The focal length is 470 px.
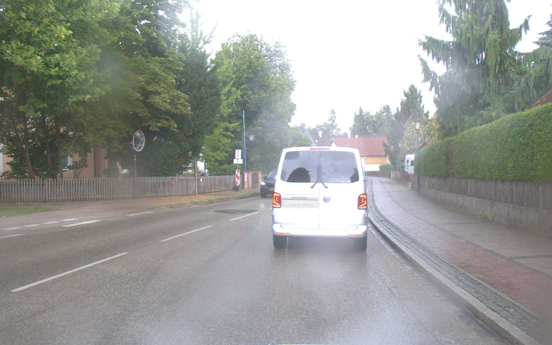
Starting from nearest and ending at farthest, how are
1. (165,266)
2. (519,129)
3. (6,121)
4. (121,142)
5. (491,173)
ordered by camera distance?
(165,266), (519,129), (491,173), (6,121), (121,142)

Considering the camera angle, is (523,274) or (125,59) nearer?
(523,274)

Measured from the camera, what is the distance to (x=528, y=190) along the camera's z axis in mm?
10907

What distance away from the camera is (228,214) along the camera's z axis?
1640cm

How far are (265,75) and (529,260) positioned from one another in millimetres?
37771

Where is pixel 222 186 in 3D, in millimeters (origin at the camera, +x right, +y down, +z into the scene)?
(-3612, 913, 31723)

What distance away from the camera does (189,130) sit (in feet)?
81.1

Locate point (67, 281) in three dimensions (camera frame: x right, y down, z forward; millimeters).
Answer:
(-2925, 1457, 6641)

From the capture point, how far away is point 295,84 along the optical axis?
54.8 m

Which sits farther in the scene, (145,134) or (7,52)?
(145,134)

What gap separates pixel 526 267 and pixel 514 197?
18.1 ft

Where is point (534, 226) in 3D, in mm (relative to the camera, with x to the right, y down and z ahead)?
(5755, 1150, 10461)

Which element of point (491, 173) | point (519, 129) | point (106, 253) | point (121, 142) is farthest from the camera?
point (121, 142)

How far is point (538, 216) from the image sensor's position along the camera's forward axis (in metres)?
10.4

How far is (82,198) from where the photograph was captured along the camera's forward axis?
2102 centimetres

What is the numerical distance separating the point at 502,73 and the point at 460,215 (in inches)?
271

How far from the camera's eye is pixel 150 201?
2179 cm

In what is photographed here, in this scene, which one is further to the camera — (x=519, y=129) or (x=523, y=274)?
(x=519, y=129)

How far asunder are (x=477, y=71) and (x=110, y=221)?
14.1 m

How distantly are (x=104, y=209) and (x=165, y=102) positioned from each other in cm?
514

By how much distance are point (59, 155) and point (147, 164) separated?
4.35 metres

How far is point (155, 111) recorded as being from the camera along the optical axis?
22.8 meters

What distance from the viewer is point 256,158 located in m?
41.7
